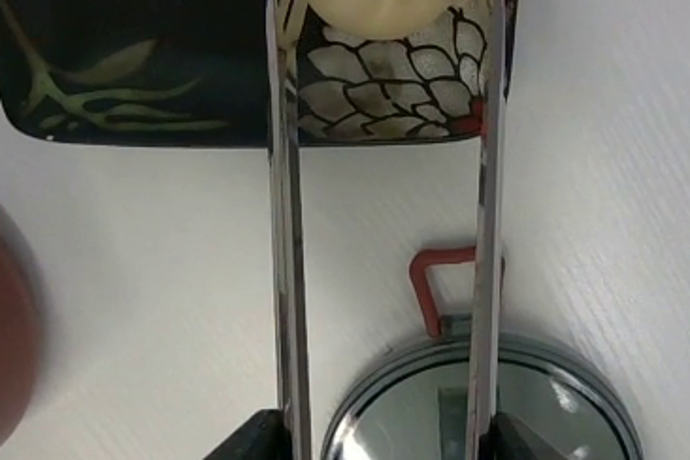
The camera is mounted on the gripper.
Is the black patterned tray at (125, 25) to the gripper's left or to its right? left
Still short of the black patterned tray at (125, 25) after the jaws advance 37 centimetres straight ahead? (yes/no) no
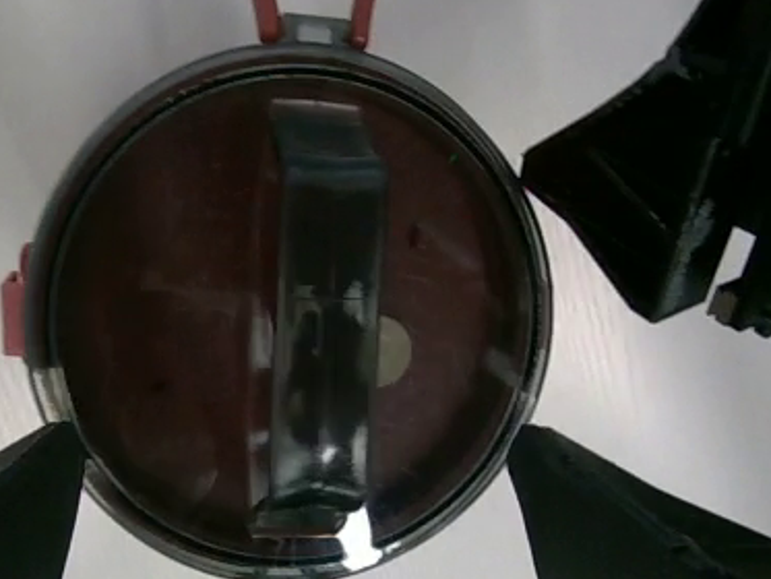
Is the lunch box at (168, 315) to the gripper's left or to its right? left
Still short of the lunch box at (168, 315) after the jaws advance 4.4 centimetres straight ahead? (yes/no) yes
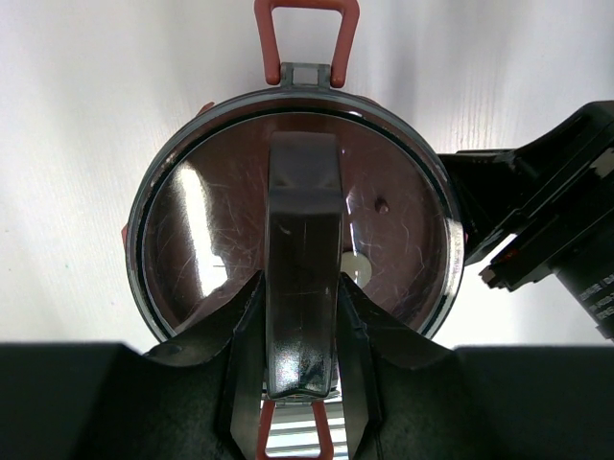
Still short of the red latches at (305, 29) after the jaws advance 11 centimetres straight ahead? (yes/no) yes
